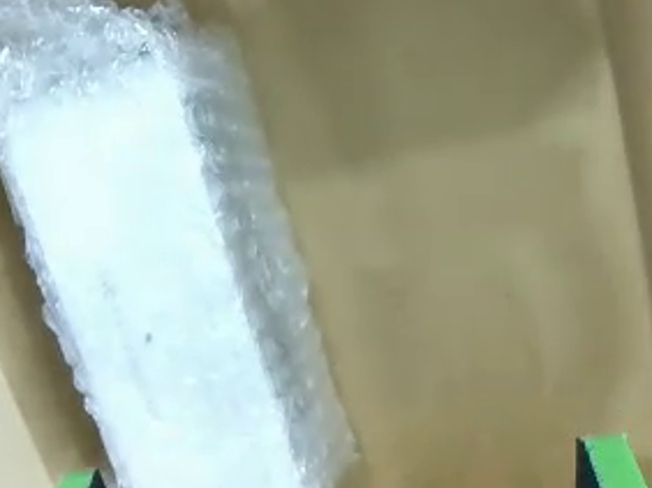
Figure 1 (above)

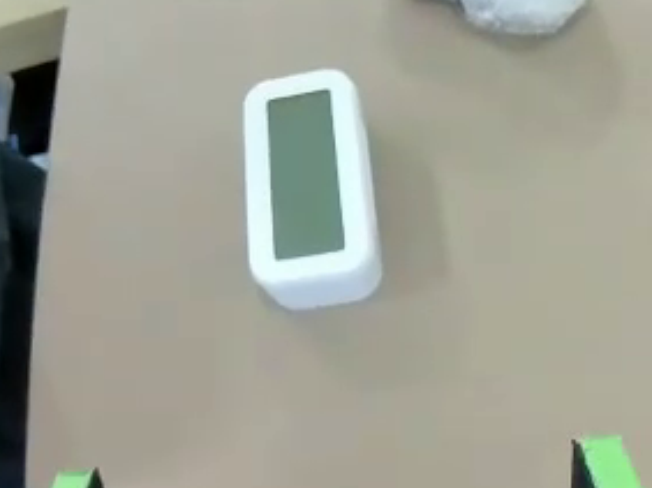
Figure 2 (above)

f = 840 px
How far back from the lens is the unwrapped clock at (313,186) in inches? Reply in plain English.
18.8in, roughly.
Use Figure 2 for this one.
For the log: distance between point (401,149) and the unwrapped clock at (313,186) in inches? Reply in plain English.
They're about 3.2in apart.
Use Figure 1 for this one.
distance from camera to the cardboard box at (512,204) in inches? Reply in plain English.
About 10.6in.
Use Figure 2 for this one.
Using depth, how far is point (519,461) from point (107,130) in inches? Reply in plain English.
Best guess: 14.1in.
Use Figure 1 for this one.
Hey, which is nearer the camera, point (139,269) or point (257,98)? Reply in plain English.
Point (139,269), I think.
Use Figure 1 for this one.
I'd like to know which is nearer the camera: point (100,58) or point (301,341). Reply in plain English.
Point (100,58) is closer to the camera.
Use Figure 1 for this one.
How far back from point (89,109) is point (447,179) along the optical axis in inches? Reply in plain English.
Looks like 2.9in.
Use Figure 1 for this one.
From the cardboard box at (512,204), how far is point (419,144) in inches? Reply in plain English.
I'd say 1.4in.
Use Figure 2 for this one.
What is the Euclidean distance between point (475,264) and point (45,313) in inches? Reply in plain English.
roughly 11.0in
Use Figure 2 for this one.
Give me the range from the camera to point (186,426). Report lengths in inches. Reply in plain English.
That's 19.0in.
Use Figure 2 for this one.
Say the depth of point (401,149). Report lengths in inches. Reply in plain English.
Looks like 20.8in.
